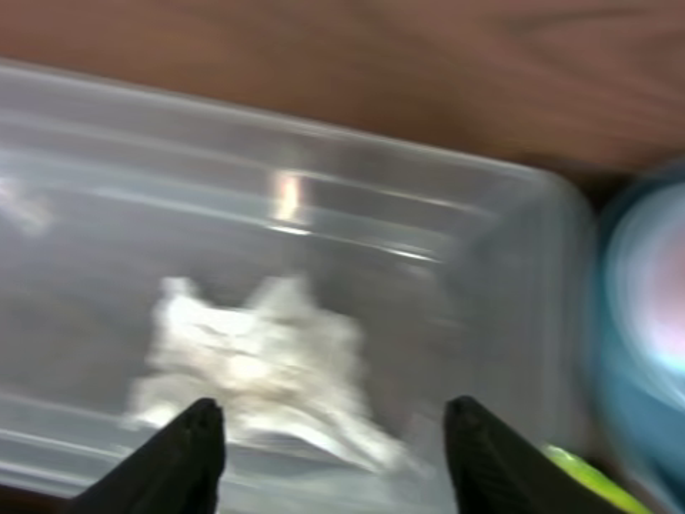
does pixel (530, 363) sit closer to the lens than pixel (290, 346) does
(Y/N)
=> N
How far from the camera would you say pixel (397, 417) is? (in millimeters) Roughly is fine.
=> 233 millimeters from the camera.
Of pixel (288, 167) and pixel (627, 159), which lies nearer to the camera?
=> Pixel (288, 167) is closest.
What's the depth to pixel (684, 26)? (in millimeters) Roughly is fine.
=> Around 323 millimeters.
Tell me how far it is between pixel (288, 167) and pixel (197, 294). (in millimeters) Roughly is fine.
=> It's about 98 millimeters.
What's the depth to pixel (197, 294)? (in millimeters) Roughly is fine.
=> 247 millimeters or so.
